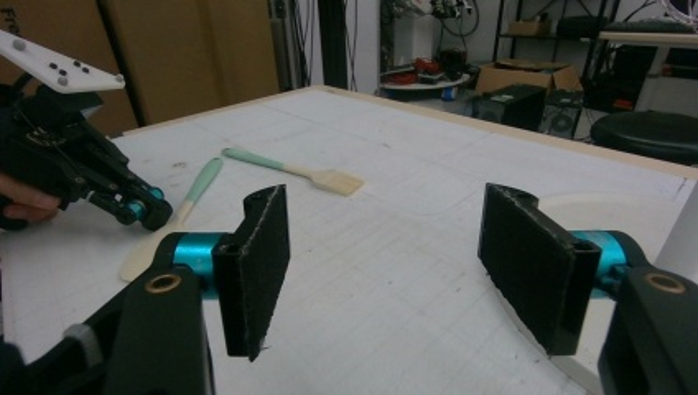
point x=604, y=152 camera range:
0.403 meters.
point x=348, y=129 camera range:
0.510 meters.
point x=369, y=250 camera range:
0.271 meters.
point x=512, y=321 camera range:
0.208 meters.
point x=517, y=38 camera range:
3.011 meters.
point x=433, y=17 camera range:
3.038 meters.
